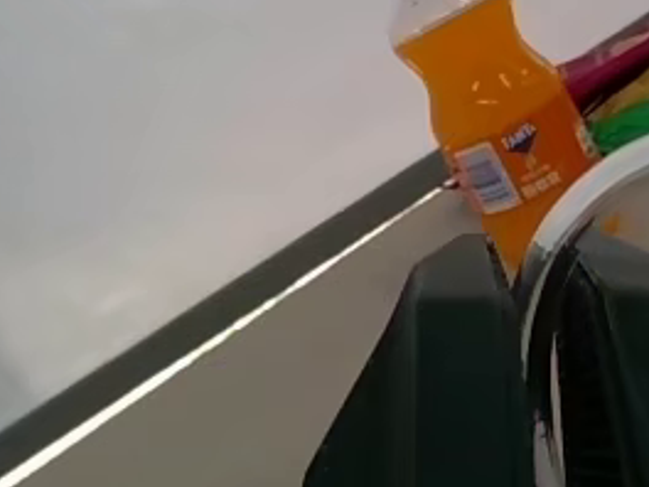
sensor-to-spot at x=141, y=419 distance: 0.538 m
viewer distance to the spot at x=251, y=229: 0.786 m
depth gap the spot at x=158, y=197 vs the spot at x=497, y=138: 0.356 m
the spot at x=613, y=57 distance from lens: 0.542 m
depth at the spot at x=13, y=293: 0.731 m
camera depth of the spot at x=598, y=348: 0.073 m
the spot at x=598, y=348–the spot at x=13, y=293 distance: 0.702 m
